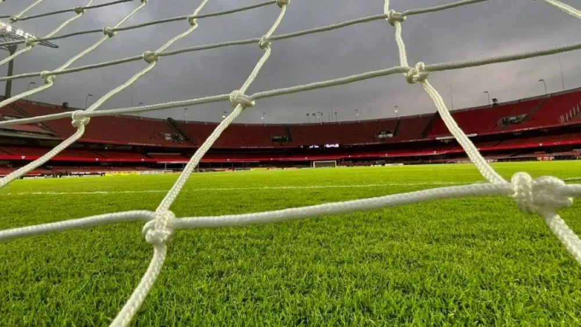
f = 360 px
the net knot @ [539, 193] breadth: 1.1 centimetres
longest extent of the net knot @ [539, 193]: 1.7 centimetres
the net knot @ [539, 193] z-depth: 10.0 centimetres
